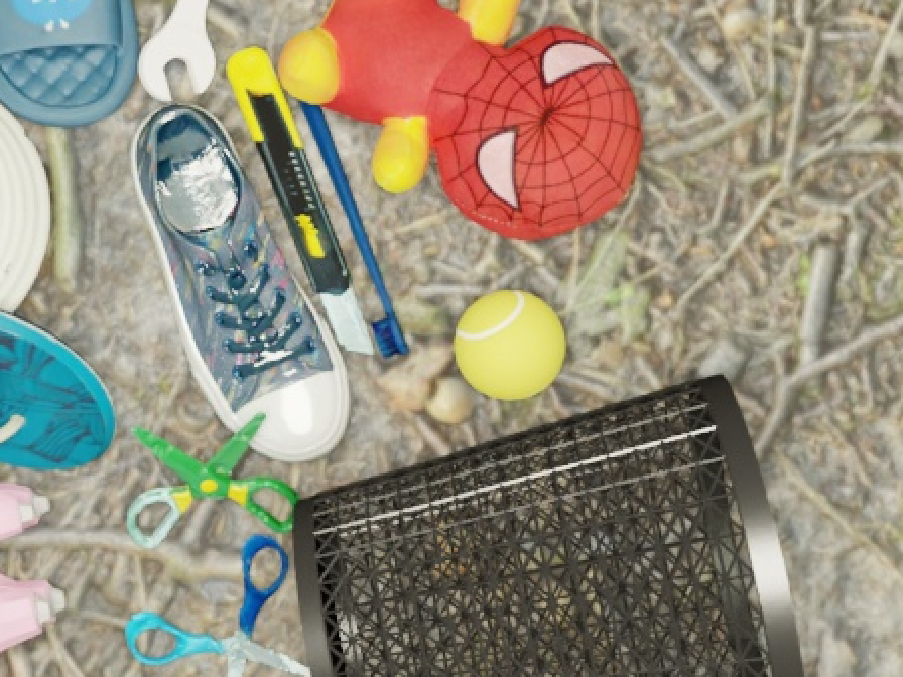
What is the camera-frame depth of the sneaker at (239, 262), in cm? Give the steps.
Edges: (142, 122), (320, 458)
True span across the line of sight ≈ 22.6 cm
Apparent span = √((320 - 142)² + (458 - 122)²) = 380 px
Focal length ≈ 1850 px
Distance from the camera = focal length × true span / apparent span = 1850 × 22.6 / 380 = 110.0 cm
